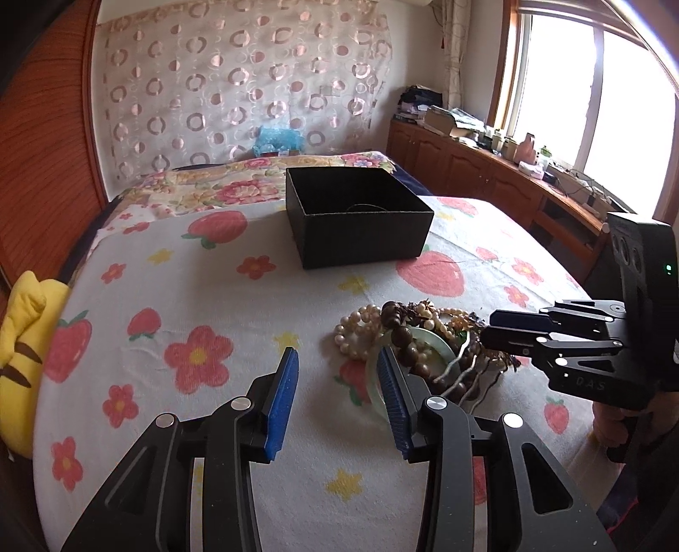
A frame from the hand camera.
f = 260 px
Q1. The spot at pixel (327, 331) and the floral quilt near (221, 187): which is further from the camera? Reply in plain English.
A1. The floral quilt near (221, 187) is the farther one.

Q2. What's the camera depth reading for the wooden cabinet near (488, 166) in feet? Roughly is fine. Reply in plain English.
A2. That's 4 ft.

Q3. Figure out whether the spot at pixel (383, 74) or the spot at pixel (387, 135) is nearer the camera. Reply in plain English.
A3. The nearer one is the spot at pixel (383, 74).

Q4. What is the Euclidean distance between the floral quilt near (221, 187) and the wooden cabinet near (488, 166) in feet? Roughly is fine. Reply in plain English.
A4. Approximately 5 ft.

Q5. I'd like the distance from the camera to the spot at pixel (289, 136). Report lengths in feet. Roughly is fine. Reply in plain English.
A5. The depth is 6 ft.

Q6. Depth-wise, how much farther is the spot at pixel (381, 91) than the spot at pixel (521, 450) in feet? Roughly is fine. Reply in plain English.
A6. by 5 ft

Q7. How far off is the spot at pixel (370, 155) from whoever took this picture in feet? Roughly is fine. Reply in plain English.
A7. I'd say 4 ft.

